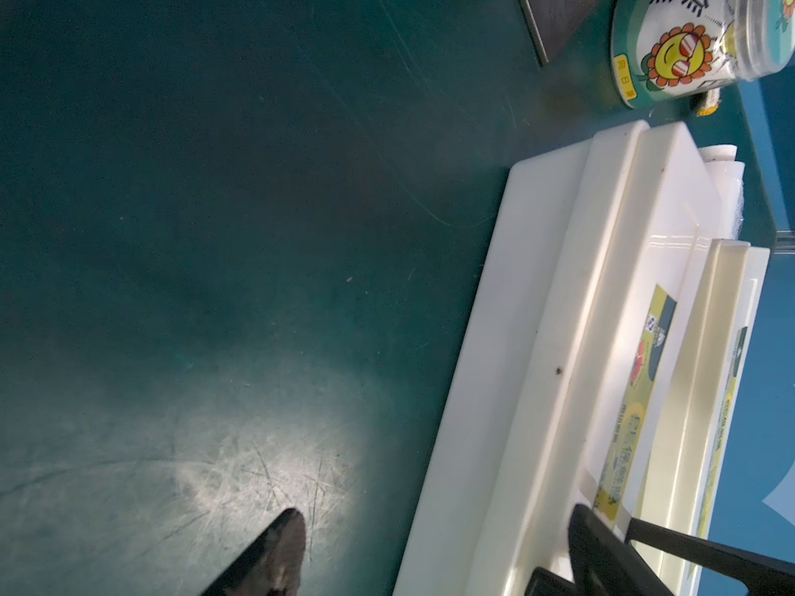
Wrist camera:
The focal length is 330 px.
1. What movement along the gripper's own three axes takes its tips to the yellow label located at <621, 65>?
13.1 cm right; 13.2 cm up; 22.3 cm forward
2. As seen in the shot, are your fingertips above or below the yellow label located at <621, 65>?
below
